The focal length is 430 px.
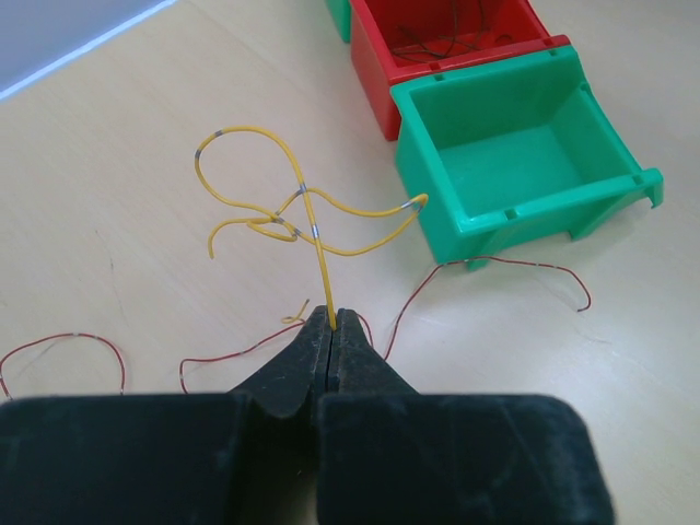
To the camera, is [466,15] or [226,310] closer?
[226,310]

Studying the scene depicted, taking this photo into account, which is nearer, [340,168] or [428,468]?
[428,468]

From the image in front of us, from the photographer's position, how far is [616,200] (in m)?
0.279

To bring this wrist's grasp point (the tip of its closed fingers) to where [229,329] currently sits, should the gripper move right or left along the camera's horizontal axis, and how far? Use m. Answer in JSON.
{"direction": "left", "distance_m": 0.082}

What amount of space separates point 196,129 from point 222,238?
0.109m

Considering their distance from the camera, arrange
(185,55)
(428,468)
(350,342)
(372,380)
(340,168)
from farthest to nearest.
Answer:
(185,55)
(340,168)
(350,342)
(372,380)
(428,468)

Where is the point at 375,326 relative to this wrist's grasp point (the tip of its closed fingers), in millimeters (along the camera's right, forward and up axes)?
(22, 156, -25)

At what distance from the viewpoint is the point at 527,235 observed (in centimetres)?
31.7

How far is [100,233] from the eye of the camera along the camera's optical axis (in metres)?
0.327

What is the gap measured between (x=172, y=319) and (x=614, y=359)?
1.033 feet

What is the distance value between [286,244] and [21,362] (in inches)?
7.79

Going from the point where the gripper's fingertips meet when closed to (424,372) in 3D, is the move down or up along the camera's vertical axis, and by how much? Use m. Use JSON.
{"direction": "down", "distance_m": 0.055}

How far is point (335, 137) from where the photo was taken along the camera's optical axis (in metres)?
0.367

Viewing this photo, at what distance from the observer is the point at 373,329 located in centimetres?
30.5

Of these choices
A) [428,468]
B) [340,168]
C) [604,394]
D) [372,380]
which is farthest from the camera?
[340,168]

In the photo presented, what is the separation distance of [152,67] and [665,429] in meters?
0.503

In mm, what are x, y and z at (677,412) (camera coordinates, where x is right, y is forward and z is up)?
(220, 288, -98)

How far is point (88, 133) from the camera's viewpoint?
0.361 m

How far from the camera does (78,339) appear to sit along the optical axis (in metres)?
0.296

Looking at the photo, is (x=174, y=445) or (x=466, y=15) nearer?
(x=174, y=445)

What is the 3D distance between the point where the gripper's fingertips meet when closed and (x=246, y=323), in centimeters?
17.1

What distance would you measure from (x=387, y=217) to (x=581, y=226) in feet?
0.477

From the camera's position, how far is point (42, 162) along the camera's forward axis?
0.350 m

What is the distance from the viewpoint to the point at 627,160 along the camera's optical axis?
12.02 inches

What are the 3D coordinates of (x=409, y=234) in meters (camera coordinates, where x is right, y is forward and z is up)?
(0.044, 0.333, 0.026)

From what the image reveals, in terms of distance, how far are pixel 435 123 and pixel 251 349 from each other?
218mm

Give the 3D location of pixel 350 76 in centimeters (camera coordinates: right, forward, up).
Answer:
(-0.2, 39.3, 17.8)
